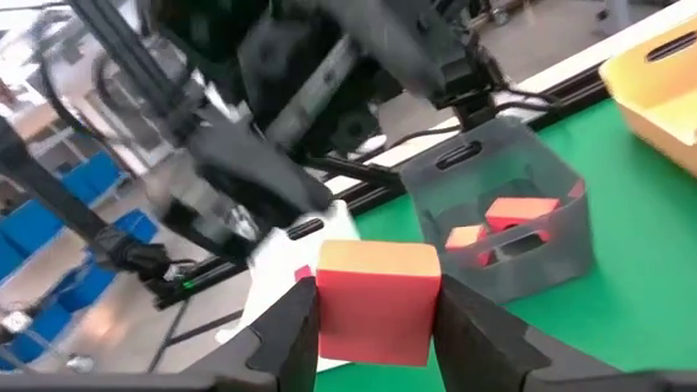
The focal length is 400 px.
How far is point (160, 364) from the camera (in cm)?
222.9
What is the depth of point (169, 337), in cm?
240.6
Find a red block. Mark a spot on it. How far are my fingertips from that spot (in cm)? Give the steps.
Where the fingertips would meet: at (368, 291), depth ≈ 10.9 cm
Red block: at (379, 302), depth ≈ 8.8 cm
Ahead = object depth − fingertip depth = 8.8 − 10.9 = -2.1 cm
Right of the fingertips ≈ 0.0 cm
Down from the fingertips ≈ -0.1 cm
Straight-line distance = √(ahead² + right² + down²) = √((-2.1)² + 0.0² + (-0.1)²) = 2.1 cm
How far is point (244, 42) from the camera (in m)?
0.168
